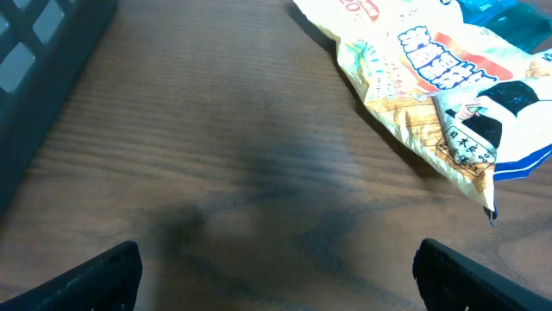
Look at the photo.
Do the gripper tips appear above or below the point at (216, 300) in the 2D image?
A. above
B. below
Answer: A
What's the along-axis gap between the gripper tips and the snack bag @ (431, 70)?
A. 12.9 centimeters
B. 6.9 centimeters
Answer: A
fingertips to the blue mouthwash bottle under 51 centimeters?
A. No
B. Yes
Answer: B
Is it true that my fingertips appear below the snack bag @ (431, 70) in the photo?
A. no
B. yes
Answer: B
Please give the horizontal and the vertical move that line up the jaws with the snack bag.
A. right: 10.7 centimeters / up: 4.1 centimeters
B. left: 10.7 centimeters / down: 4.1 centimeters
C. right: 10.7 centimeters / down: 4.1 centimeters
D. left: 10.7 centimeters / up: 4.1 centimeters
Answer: A
